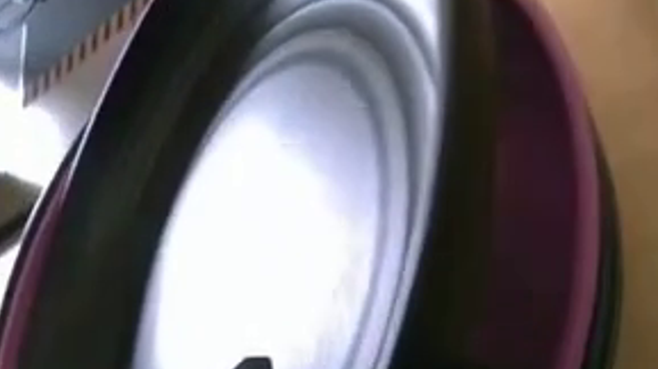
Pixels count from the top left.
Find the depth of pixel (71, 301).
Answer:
The depth is 237 mm.
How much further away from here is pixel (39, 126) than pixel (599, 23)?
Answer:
Depth difference is 2434 mm.
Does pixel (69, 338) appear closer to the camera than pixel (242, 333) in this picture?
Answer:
no
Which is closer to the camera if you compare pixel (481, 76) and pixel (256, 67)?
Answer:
Going with pixel (481, 76).
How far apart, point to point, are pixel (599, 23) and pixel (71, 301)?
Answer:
The distance is about 179 mm.
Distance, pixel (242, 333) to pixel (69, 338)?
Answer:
The distance is about 83 mm.
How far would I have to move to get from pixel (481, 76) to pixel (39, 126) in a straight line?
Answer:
Best guess: 2754 mm.
